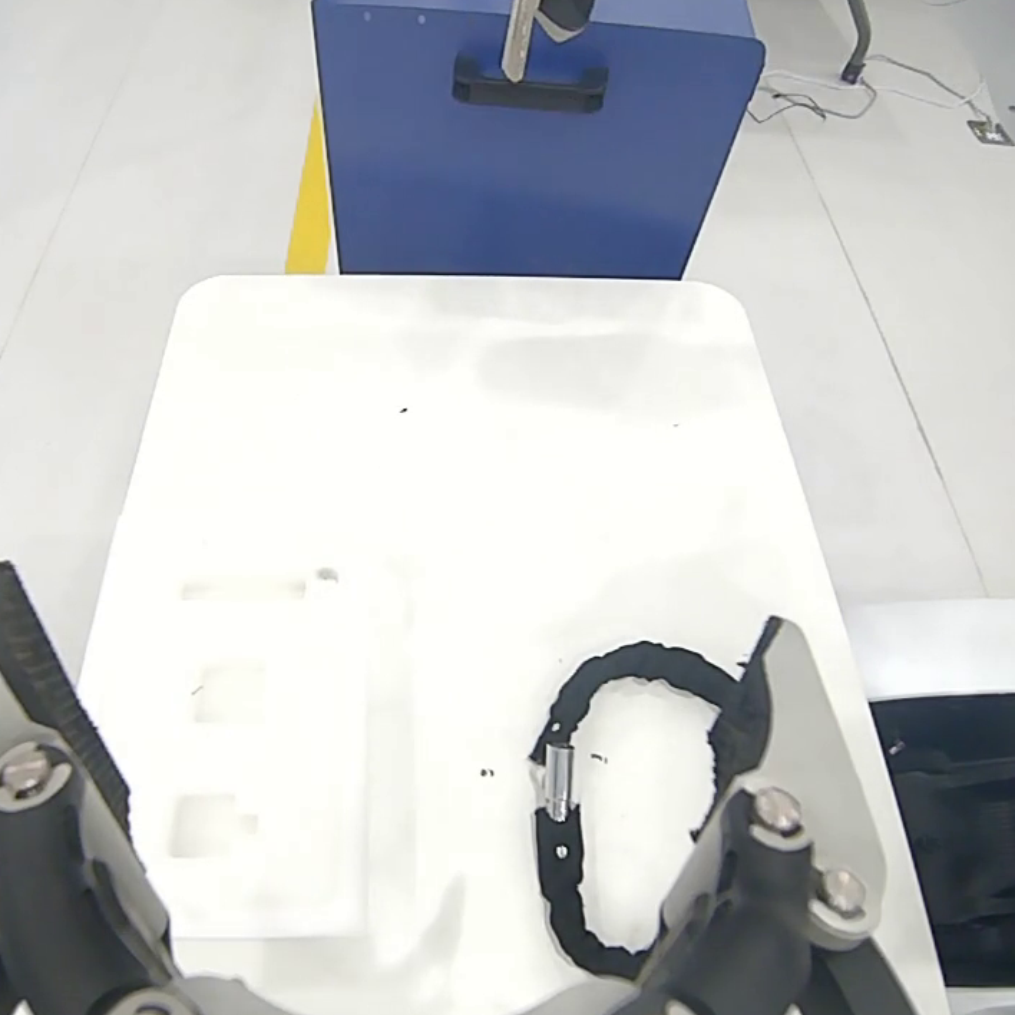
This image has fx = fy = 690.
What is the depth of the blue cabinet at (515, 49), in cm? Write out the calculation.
Physical size ≈ 40.7 cm
Edges: (316, 45), (765, 55)
Apparent size = √((765 − 316)² + (55 − 45)²) = 449 px
Depth = focal length × physical size / apparent size = 690 × 40.7 / 449 = 62.5 cm
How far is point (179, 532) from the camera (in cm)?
54.2
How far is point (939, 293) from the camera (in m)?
1.660
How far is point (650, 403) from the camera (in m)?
0.655
